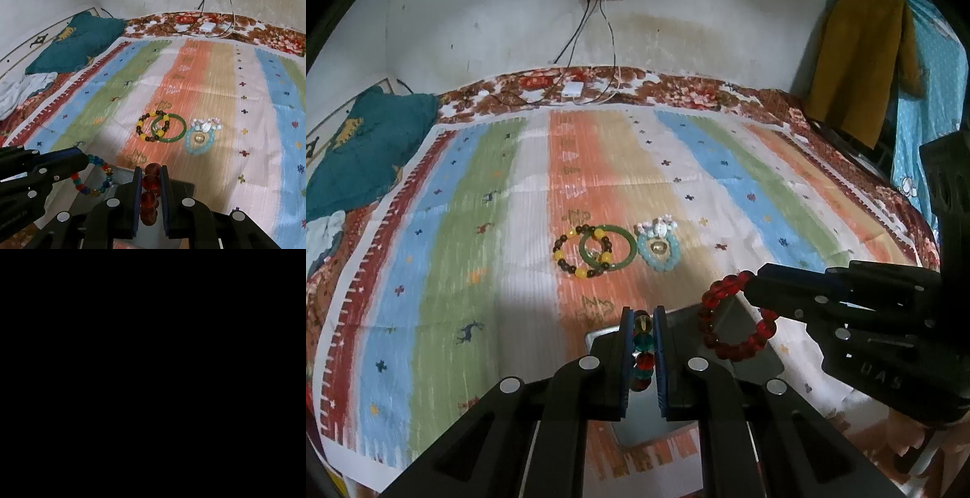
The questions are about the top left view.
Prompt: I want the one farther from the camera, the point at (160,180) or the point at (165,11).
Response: The point at (165,11)

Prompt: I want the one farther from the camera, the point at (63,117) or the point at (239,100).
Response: The point at (63,117)

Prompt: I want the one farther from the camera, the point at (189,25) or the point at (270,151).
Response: The point at (189,25)

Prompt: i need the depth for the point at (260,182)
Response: 212 millimeters

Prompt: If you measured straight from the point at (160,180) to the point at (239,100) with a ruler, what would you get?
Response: 340 millimeters

